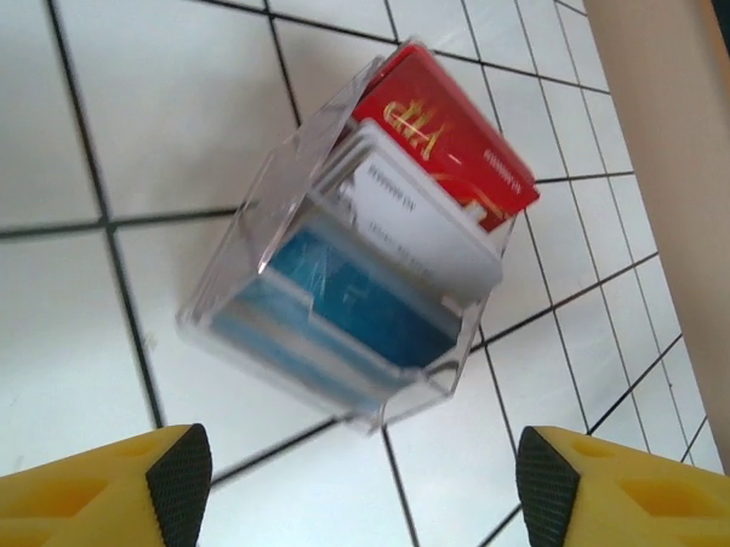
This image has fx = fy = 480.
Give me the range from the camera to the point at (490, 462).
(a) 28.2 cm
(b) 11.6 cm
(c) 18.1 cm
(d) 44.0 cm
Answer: a
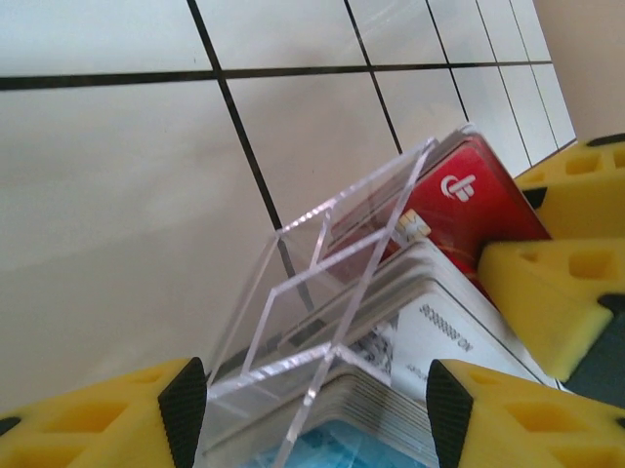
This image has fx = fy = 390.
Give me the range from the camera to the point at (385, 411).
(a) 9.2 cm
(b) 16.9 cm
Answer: a
